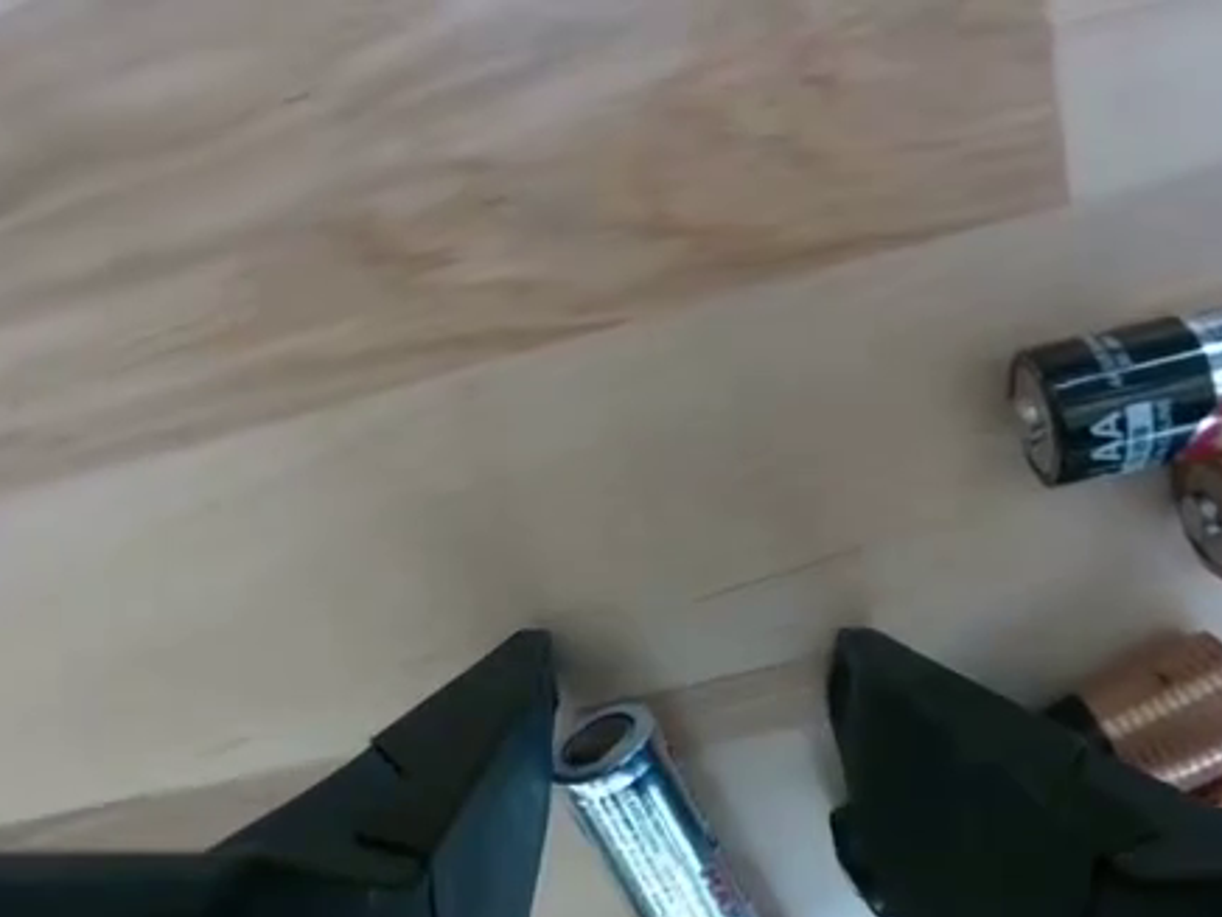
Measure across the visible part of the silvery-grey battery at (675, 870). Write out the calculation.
Actual span ≈ 1.3 cm
Edges: (627, 896), (722, 846)
Apparent span = sqrt((722 - 627)^2 + (896 - 846)^2) = 107 px
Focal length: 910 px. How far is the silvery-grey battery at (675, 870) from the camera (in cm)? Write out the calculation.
Distance from the camera = focal length * actual span / apparent span = 910 * 1.3 / 107 = 11.1 cm
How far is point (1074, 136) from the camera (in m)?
0.079
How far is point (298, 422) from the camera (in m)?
0.101
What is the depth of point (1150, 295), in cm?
8.3
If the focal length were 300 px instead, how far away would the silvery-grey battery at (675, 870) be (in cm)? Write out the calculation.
Distance from the camera = focal length * actual span / apparent span = 300 * 1.3 / 107 = 3.6 cm
